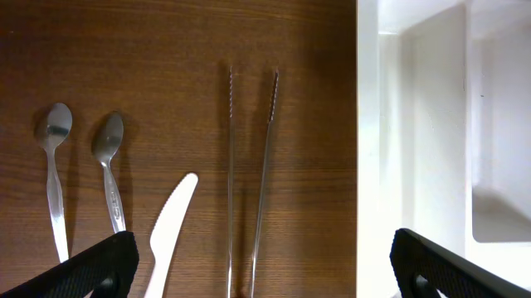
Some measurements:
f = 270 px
Please say which is closer to the gripper's fingertips: the white knife at column 167, row 228 or the metal spoon at column 54, row 127. white knife
Measured against the white knife at column 167, row 228, does the thin shiny metal utensil at column 275, row 85 sit left or right in the frame? right
is the white knife at column 167, row 228 down or up from the thin shiny metal utensil at column 275, row 85 in the photo? one word answer down
fingertips past the thin shiny metal utensil at column 275, row 85 after moving the gripper 7.3 cm forward? Answer yes or no. No
